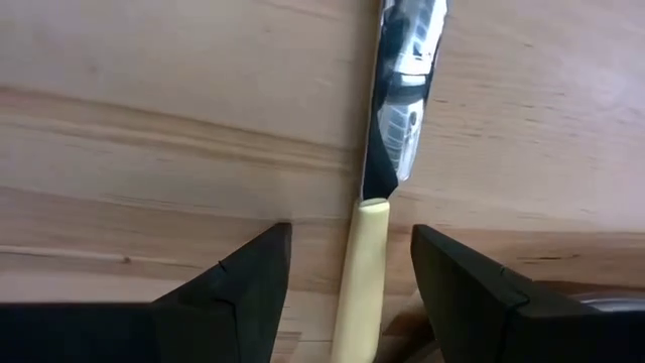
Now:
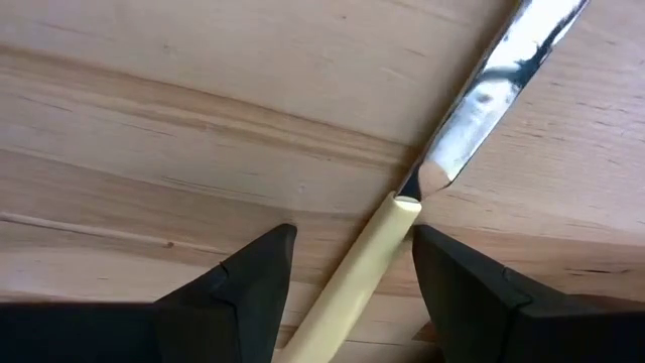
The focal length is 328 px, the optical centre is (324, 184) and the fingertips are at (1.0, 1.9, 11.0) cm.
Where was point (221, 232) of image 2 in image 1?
[182, 244]
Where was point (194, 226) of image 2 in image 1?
[150, 240]
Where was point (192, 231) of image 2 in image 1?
[150, 245]
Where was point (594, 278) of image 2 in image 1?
[547, 265]
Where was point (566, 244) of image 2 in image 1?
[516, 235]
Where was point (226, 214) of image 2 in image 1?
[182, 225]
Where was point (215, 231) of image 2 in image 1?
[175, 244]
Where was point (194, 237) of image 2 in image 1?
[152, 251]
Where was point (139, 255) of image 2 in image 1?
[94, 272]
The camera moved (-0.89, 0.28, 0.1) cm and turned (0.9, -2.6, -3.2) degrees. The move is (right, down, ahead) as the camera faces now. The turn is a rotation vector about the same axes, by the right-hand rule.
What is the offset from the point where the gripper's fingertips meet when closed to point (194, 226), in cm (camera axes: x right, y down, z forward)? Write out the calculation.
In image 1: (150, 240)
Lens distortion: small
Without the rotation = (150, 240) rotated by (-0.9, 2.6, 3.2) degrees = (165, 235)
Shift in x = 165 − 194 = -29 px
Pixels from centre = 165 − 324 = -159 px
Depth = (focal length × move right − pixels from centre × move ahead) / shift = (328 × (-0.89) − (-159) × 0.1) / (-29) = (-291.92 − (-15.9)) / (-29) = -276.02 / (-29) = 9.5 cm
Right of the camera = (x − centre x) × depth / focal length = (194 − 324) × 9.5 / 328 = -3.8 cm
Down from the camera = (y − centre y) × depth / focal length = (226 − 184) × 9.5 / 328 = 1.2 cm
Offset = (right, down, depth) − fingertips = (-3.8, 1.2, 9.5) − (1.0, 1.9, 11.0) = (-4.8, -0.7, -1.5) cm
Between the fingers? maybe
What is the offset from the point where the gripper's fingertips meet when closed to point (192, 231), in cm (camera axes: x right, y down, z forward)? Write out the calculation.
In image 1: (150, 245)
Lens distortion: small
Without the rotation = (150, 245) rotated by (-0.9, 2.6, 3.2) degrees = (165, 240)
Shift in x = 165 − 192 = -27 px
Pixels from centre = 165 − 324 = -159 px
Depth = (focal length × move right − pixels from centre × move ahead) / shift = (328 × (-0.89) − (-159) × 0.1) / (-27) = (-291.92 − (-15.9)) / (-27) = -276.02 / (-27) = 10.2 cm
Right of the camera = (x − centre x) × depth / focal length = (192 − 324) × 10.2 / 328 = -4.1 cm
Down from the camera = (y − centre y) × depth / focal length = (231 − 184) × 10.2 / 328 = 1.5 cm
Offset = (right, down, depth) − fingertips = (-4.1, 1.5, 10.2) − (1.0, 1.9, 11.0) = (-5.1, -0.4, -0.8) cm
Between the fingers? no
